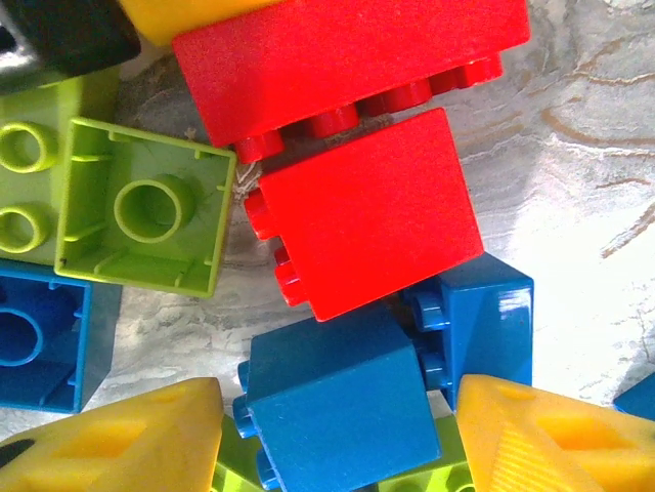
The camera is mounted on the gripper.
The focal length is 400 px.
If I tell you to grab whichever is farther right in the image, which do you take, the blue brick located at (472, 310) or the blue lego located at (335, 404)? the blue brick
If the gripper drifted off the blue brick located at (472, 310) and ended up over the blue lego located at (335, 404), which way did it drift, left or right? left
Scanning this photo from bottom to top, which of the blue brick located at (472, 310) or the blue lego located at (335, 404) do you reach last? the blue brick
